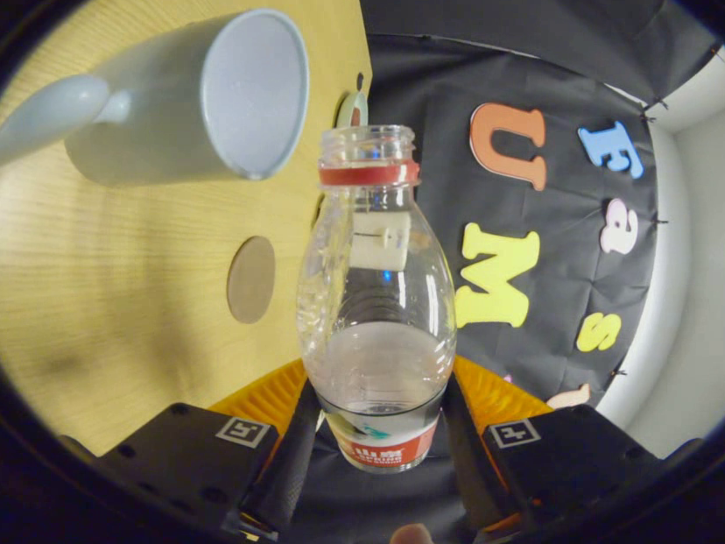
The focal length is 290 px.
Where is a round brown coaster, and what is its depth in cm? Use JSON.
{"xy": [251, 279], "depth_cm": 32.0}
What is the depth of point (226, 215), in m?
0.267
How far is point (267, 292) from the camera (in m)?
0.359
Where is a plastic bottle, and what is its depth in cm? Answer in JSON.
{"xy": [377, 306], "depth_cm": 8.9}
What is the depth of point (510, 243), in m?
0.840
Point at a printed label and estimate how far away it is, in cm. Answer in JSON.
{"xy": [386, 453], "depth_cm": 10.3}
